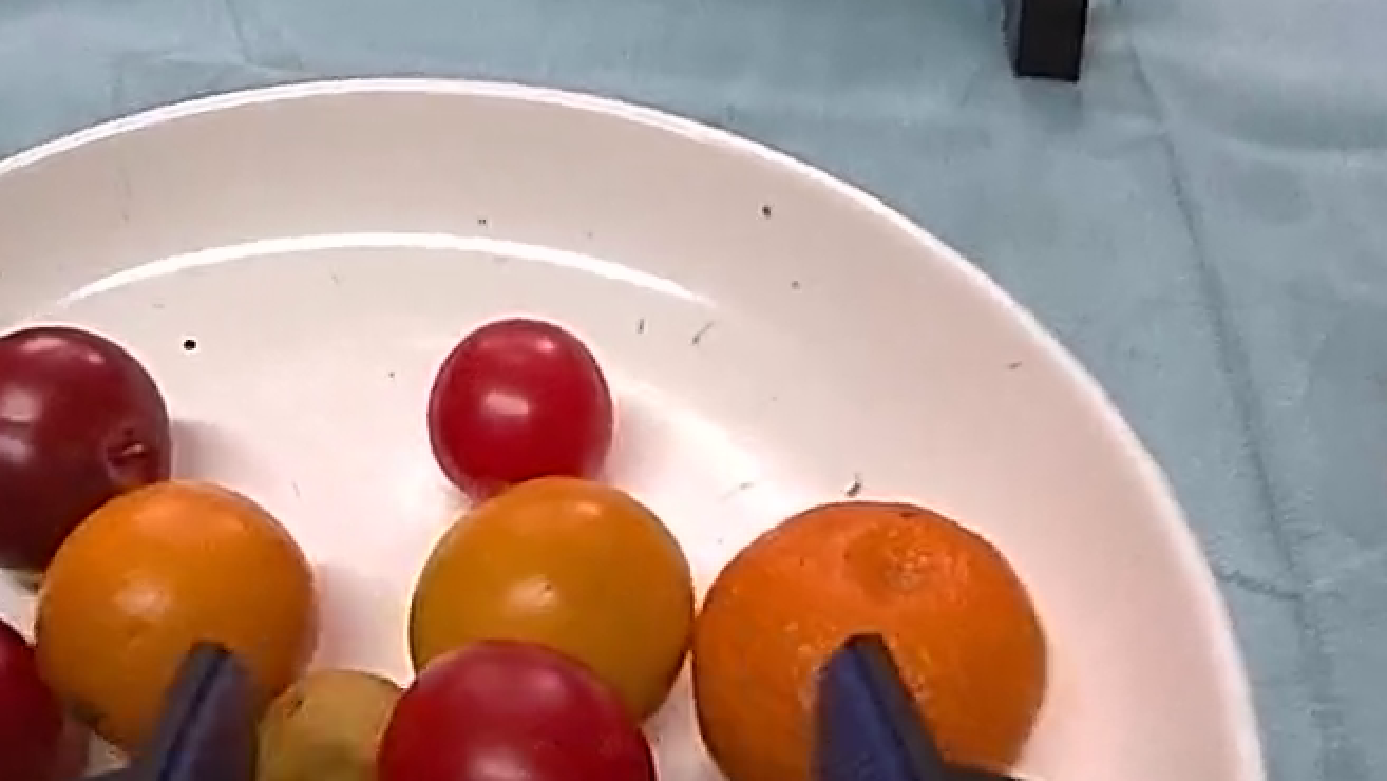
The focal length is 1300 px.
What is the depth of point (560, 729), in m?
0.126
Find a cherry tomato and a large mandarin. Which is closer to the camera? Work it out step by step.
Cherry tomato: pixel (522, 404), depth ~ 19.3 cm
Large mandarin: pixel (961, 617), depth ~ 14.6 cm
Comparison: 14.6 < 19.3
Closer to the camera: large mandarin
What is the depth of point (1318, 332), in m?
0.215
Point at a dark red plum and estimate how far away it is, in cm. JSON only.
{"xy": [47, 446], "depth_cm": 17.9}
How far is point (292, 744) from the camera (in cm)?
15.3
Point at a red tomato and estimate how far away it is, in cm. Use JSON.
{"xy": [516, 779], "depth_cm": 12.3}
